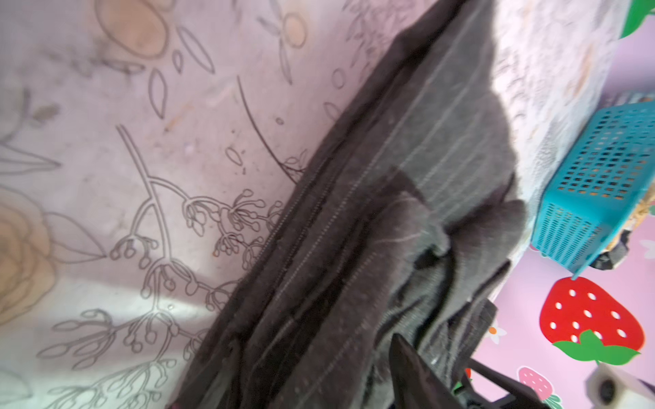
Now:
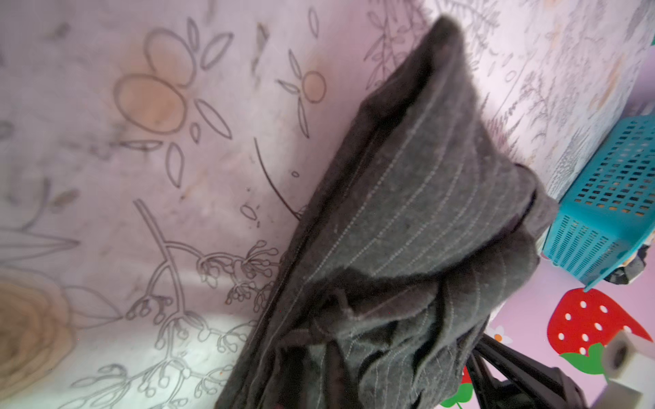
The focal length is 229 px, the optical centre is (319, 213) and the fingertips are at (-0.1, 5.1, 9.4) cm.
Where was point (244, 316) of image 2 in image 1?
[232, 273]
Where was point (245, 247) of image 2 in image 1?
[232, 194]
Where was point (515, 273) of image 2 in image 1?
[512, 230]
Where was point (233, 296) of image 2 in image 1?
[221, 247]
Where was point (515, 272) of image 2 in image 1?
[512, 229]
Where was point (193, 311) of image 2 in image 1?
[179, 259]
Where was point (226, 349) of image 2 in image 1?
[215, 308]
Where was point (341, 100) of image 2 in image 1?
[322, 48]
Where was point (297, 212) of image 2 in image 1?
[284, 163]
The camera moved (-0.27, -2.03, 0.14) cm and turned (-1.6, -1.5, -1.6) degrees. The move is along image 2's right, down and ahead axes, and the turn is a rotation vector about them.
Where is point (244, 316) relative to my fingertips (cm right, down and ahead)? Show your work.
In image 1: (232, 273)
Lens distortion: small
With the camera's turn undone = (232, 273) rotated by (1.6, 1.5, 1.6) degrees = (238, 263)
Parallax in y = 263 - 316 = -53 px
Pixels from centre = 263 - 213 = 50 px
Depth = (focal length · move down - pixels from centre · move ahead) / parallax = (229 · (-2.03) - 50 · 0.14) / (-53) = (-464.87 - 7) / (-53) = -471.87 / (-53) = 8.9 cm
Right of the camera ≈ -2.9 cm
Down from the camera ≈ 3.7 cm
From the fingertips = (right, down, depth) - fingertips = (-2.9, 3.7, 8.9) - (-0.1, 5.1, 9.4) = (-2.8, -1.4, -0.5) cm
Would closing now pinch that exact spot? maybe
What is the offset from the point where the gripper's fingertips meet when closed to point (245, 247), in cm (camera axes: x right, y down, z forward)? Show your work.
In image 1: (232, 194)
Lens distortion: small
With the camera's turn undone = (232, 194) rotated by (1.6, 1.5, 1.6) degrees = (239, 185)
Parallax in y = 185 - 247 = -62 px
Pixels from centre = 185 - 213 = -28 px
Depth = (focal length · move down - pixels from centre · move ahead) / parallax = (229 · (-2.03) - (-28) · 0.14) / (-62) = (-464.87 - (-3.92)) / (-62) = -460.95 / (-62) = 7.4 cm
Right of the camera = (x - centre x) · depth / focal length = (245 - 319) · 7.4 / 229 = -2.4 cm
Down from the camera = (y - centre y) · depth / focal length = (247 - 213) · 7.4 / 229 = 1.1 cm
From the fingertips = (right, down, depth) - fingertips = (-2.4, 1.1, 7.4) - (-0.1, 5.1, 9.4) = (-2.3, -4.0, -2.0) cm
Would closing now pinch that exact spot? no
